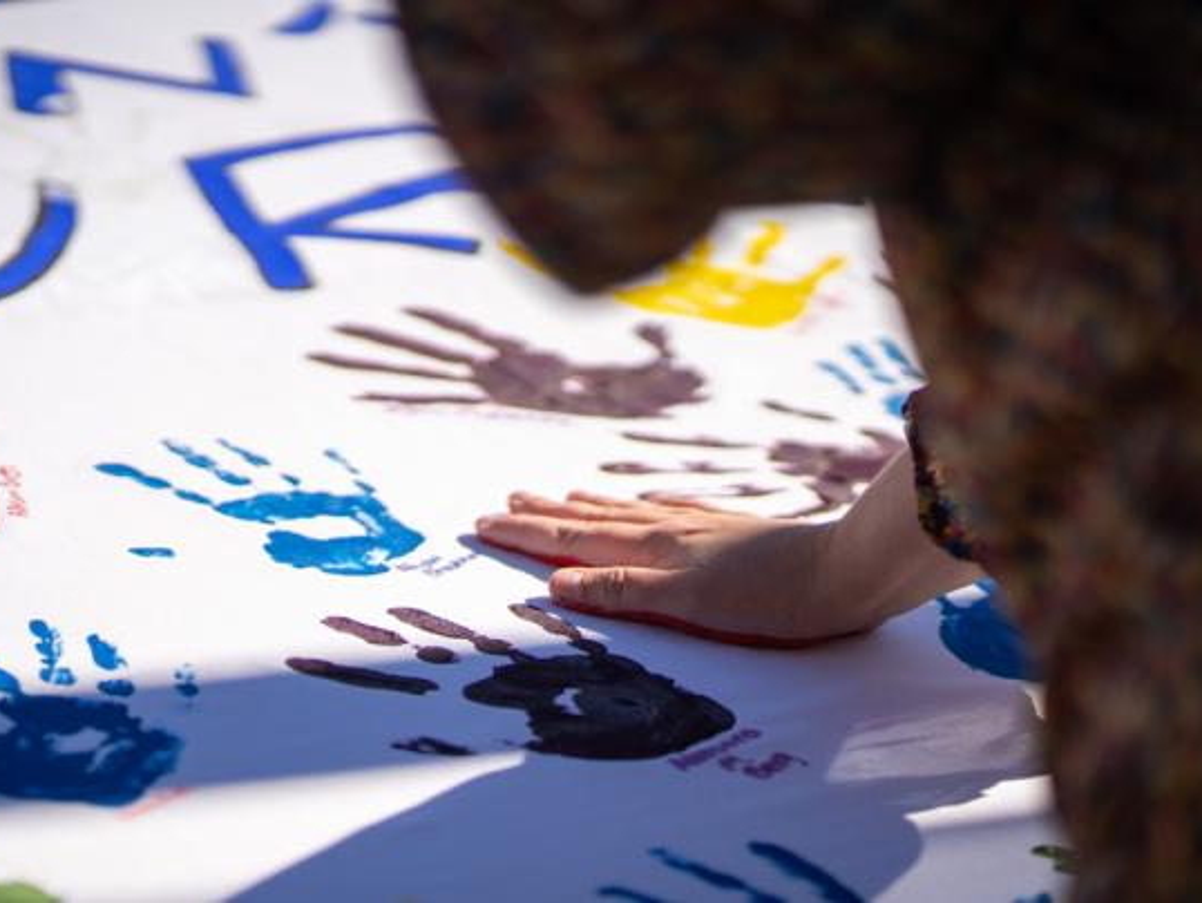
> How long is the maroon handprint @ x=526, y=372 please?
0.18 meters
> Estimate the physical length of the black handprint @ x=548, y=689 from the picture.
0.17 meters
> The blue handprint @ x=293, y=508 — depth?
1.30 meters
> Where along the depth axis is the black handprint @ x=548, y=689, counting from the camera?
1.19 meters
